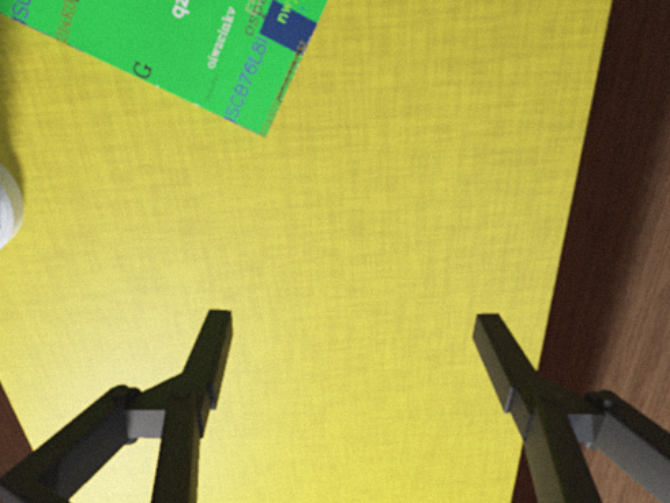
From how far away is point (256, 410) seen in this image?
0.507m

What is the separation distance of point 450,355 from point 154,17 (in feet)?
1.213

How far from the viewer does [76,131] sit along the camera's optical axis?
366mm

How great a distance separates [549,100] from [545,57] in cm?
3.0

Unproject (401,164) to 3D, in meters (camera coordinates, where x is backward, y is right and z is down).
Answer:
(-0.395, 0.050, -0.066)

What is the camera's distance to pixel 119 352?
1.513ft

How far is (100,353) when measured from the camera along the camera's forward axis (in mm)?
460

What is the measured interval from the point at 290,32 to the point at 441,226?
0.190m

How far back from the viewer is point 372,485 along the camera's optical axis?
1.878 feet

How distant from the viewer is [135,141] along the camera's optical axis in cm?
37.2

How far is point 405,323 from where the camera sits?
0.467 m

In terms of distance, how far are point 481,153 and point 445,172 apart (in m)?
0.029

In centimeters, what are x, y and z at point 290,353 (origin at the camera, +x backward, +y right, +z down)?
(-47.5, -4.1, 9.5)

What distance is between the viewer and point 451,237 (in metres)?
0.428

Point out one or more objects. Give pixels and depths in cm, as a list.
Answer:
- book (164,30): 32.9 cm
